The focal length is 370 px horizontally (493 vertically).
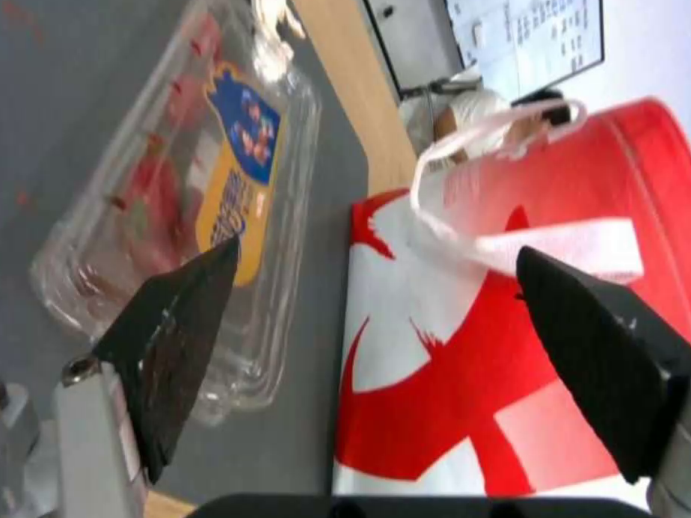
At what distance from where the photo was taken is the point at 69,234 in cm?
16.6

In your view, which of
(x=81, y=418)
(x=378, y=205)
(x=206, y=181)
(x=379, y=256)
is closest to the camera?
(x=81, y=418)

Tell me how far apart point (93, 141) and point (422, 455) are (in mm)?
243

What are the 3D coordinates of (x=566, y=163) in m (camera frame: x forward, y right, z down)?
(0.248, 0.152, -0.049)

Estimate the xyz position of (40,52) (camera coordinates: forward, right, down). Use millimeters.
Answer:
(169, -142, -72)

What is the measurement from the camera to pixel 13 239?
5.81 inches

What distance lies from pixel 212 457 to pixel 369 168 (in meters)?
0.41

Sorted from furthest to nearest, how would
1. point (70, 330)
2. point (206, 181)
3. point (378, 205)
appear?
point (378, 205) > point (206, 181) > point (70, 330)

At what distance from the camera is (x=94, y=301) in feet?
0.56

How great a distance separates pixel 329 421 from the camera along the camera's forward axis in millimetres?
324

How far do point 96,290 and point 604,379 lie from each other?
20.0 centimetres

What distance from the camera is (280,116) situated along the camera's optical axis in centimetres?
34.7

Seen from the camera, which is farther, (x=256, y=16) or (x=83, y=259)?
(x=256, y=16)

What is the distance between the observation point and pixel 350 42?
23.54 inches

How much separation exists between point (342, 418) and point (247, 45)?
0.838 ft

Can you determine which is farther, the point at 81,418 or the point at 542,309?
the point at 542,309

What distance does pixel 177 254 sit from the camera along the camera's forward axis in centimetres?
21.5

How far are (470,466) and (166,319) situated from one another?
0.716 feet

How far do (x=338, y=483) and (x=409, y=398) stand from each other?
78 mm

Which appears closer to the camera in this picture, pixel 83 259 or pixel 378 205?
pixel 83 259

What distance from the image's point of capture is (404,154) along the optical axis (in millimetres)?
790

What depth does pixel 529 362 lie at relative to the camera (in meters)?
0.23

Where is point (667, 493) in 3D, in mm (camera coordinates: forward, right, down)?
(70, 63, 35)
